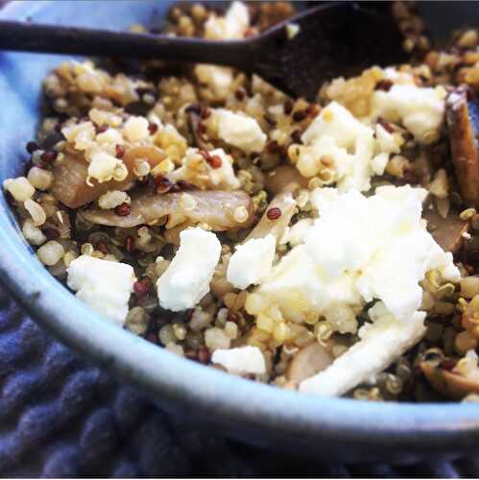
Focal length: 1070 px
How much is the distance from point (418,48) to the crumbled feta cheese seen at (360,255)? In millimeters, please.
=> Best guess: 79 mm.
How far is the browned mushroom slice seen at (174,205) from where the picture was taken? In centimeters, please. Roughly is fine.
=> About 18 cm from the camera.
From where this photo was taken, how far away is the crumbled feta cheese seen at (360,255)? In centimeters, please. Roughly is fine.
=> Close to 17 cm.
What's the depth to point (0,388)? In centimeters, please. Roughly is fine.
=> It's about 18 cm away.
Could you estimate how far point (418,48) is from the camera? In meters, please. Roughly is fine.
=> 0.23 m, roughly.
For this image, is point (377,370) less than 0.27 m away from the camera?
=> Yes
